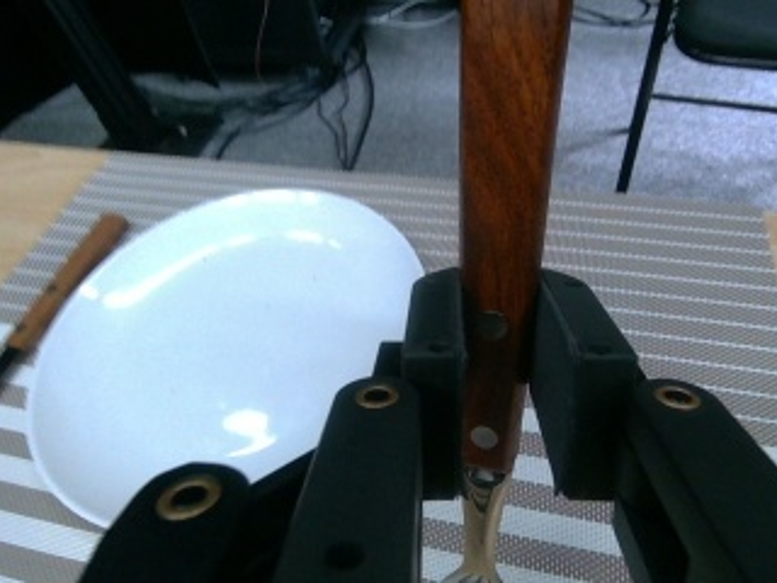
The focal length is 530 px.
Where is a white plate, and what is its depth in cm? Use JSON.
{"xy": [210, 338], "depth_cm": 28.1}
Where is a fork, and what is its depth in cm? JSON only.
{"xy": [511, 183], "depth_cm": 8.1}
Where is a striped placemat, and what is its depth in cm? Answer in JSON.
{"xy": [681, 292], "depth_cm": 27.9}
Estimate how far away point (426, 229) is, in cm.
32.3
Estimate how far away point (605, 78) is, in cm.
143.0
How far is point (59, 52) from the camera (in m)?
1.16
